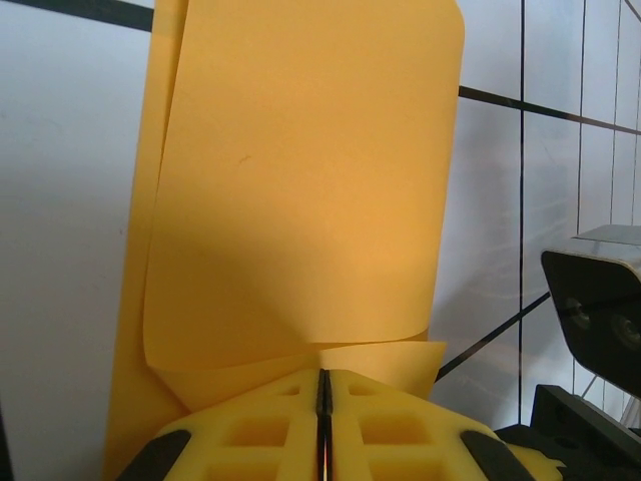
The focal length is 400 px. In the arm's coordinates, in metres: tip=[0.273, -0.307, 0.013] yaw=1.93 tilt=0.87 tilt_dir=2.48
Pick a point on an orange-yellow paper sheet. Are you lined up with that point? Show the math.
Orange-yellow paper sheet: pixel (292, 204)
Spot straight below the gripper: (308, 380)
Offset right in the picture ≈ -0.005 m
Offset up in the picture ≈ 0.043 m
Picture right, in the arm's axes = (cos(yaw), sin(yaw)) = (cos(1.93), sin(1.93)) = (-0.352, 0.936)
Picture up, in the arm's axes = (-sin(yaw), cos(yaw)) = (-0.936, -0.352)
Move = offset right × picture right + offset up × picture up = -0.005 × (-0.352, 0.936) + 0.043 × (-0.936, -0.352) = (-0.038, -0.020) m
Goal = tip + move = (0.273, -0.307) + (-0.038, -0.020) = (0.235, -0.327) m
Distance to move = √((-0.038)² + (-0.020)²) = 0.043 m
Lined up (within 0.02 m)? 0.043 ≥ 0.02, so no
